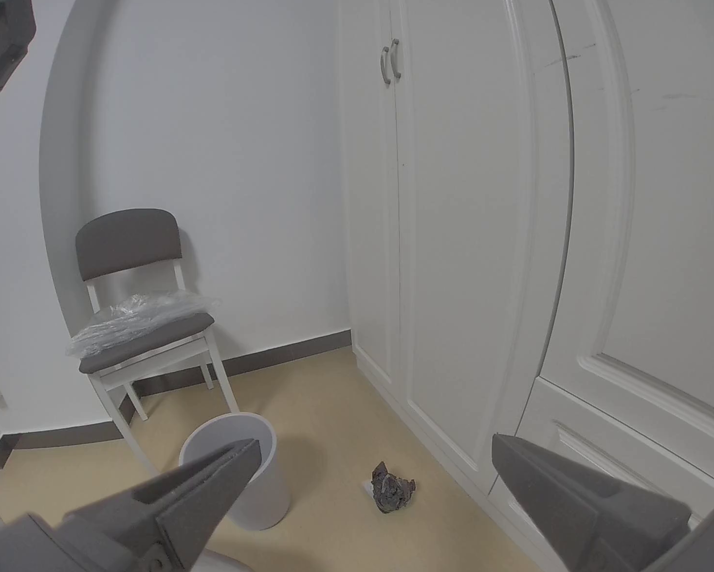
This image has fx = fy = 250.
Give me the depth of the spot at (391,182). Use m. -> approximately 0.614 meters
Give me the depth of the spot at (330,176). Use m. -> approximately 1.104 meters
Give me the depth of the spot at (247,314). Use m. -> approximately 1.095 meters
